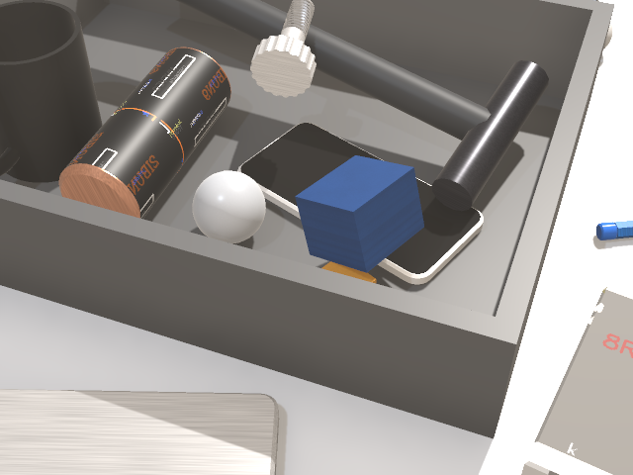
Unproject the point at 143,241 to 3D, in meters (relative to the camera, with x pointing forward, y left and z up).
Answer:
(0.448, 0.084, -0.002)

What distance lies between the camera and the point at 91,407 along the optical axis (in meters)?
0.45

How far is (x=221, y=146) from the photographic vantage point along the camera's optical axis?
0.61m

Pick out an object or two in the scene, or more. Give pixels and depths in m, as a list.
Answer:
- hammer (410, 95): 0.570 m
- can (149, 135): 0.540 m

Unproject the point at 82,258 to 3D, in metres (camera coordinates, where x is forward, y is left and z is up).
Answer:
(0.477, 0.122, -0.011)

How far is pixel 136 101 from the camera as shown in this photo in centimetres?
55.7

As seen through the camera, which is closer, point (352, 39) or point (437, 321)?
point (437, 321)

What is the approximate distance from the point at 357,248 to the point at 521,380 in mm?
110

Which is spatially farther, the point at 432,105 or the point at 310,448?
the point at 432,105

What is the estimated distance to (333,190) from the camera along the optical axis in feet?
1.59

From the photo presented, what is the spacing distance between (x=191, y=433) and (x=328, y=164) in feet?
0.69

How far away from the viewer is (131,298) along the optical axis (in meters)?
0.49

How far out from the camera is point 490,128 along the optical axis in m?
0.55

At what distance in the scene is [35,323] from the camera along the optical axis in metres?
0.51

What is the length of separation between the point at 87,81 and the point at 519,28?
0.29 m

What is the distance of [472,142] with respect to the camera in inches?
21.59

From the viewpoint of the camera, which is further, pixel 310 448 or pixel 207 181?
pixel 207 181
